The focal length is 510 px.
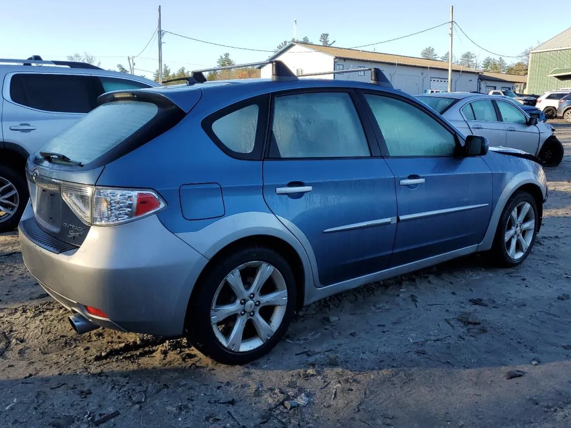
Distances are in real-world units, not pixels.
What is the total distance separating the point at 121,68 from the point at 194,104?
261ft

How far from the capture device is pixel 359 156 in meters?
3.60

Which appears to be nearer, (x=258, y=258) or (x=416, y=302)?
(x=258, y=258)

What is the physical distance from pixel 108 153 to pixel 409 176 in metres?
2.16

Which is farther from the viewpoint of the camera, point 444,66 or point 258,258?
point 444,66

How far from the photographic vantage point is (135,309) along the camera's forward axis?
266cm

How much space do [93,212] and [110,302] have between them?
1.54 ft

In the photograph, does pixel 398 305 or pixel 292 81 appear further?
pixel 398 305

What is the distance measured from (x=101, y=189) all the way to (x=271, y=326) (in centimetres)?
133

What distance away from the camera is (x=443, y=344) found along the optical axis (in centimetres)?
344

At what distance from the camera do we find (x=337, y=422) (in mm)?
2624

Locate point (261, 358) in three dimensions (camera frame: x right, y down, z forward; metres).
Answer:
(-0.15, 0.90, 3.21)

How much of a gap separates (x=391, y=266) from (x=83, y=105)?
4.57 metres

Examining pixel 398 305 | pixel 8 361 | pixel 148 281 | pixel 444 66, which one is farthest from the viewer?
pixel 444 66

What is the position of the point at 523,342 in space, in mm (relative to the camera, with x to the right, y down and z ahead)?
(1592, 862, 3480)

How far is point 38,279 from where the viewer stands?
3074 mm

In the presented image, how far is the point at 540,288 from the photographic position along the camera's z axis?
4.47m

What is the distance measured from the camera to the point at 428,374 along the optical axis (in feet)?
10.1

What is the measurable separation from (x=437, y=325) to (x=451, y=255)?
0.79 m

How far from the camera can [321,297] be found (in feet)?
11.4

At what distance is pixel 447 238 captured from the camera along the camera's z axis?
165 inches

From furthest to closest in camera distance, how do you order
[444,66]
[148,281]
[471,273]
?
[444,66]
[471,273]
[148,281]

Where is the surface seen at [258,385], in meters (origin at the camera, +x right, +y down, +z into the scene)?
(-0.16, 0.98, 2.93)
